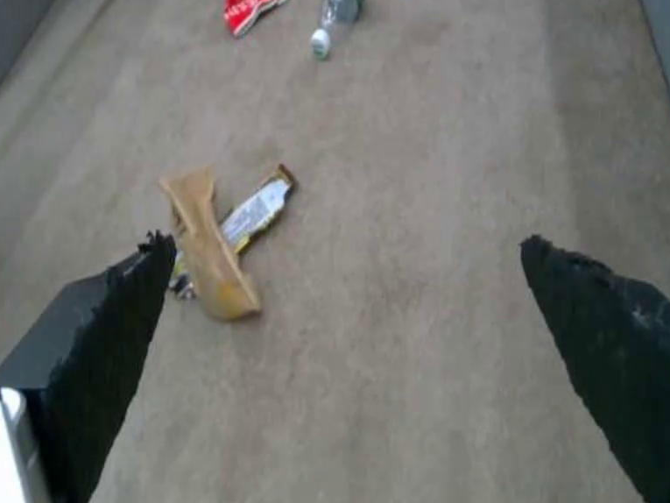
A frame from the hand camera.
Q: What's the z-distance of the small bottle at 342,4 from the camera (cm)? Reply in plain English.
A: Somewhere near 71.1cm.
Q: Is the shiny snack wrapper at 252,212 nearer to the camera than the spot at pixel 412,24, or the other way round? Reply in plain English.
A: It looks like the shiny snack wrapper at 252,212 is nearer.
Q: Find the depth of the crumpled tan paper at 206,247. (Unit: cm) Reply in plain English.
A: The crumpled tan paper at 206,247 sits about 47.2cm away.
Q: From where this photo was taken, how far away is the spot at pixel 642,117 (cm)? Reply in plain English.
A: Estimated at 51.7cm.
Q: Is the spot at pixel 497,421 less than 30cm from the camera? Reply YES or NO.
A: NO.
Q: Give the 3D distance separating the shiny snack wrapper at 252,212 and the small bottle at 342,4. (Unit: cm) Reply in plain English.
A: Close to 33.9cm.
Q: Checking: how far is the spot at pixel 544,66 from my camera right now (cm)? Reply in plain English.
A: 59.7cm, roughly.
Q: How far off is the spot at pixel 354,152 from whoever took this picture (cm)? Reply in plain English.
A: 58.8cm or so.
